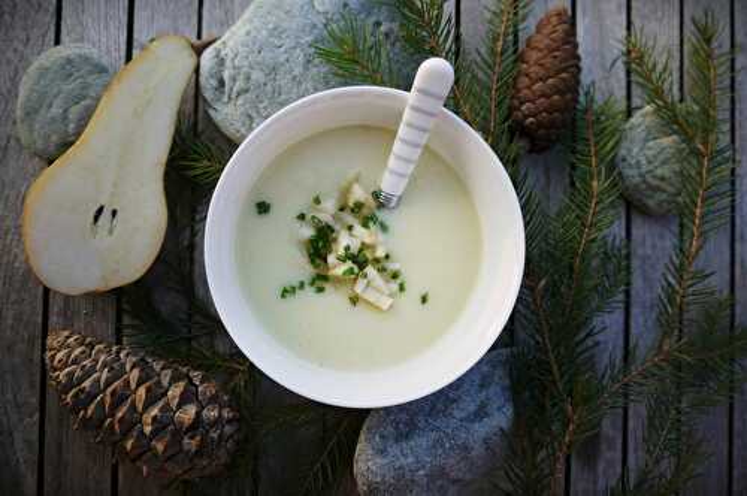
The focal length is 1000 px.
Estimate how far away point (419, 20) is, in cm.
48.0
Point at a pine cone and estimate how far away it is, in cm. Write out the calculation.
Location: (144, 407)
Edges: (47, 351), (230, 454)
Size in pixels = sqrt((230 - 47)**2 + (454 - 351)**2) = 210 px
True size ~ 9.9 cm
Distance = focal length * true size / size in pixels = 1000 * 9.9 / 210 = 47.1 cm
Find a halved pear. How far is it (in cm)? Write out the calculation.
Location: (109, 180)
Edges: (62, 290), (175, 36)
Size in pixels = sqrt((175 - 62)**2 + (290 - 36)**2) = 278 px
True size ~ 13.5 cm
Distance = focal length * true size / size in pixels = 1000 * 13.5 / 278 = 48.6 cm
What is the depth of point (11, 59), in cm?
52.4
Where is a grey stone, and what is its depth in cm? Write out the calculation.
Location: (59, 97)
Edges: (32, 151), (87, 47)
Size in pixels = sqrt((87 - 32)**2 + (151 - 47)**2) = 118 px
True size ~ 5.9 cm
Distance = focal length * true size / size in pixels = 1000 * 5.9 / 118 = 50.0 cm
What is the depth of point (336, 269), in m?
0.452
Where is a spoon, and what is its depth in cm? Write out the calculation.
Location: (416, 127)
Edges: (384, 205), (442, 59)
Size in pixels = sqrt((442 - 384)**2 + (205 - 59)**2) = 157 px
True size ~ 6.6 cm
Distance = focal length * true size / size in pixels = 1000 * 6.6 / 157 = 42.0 cm
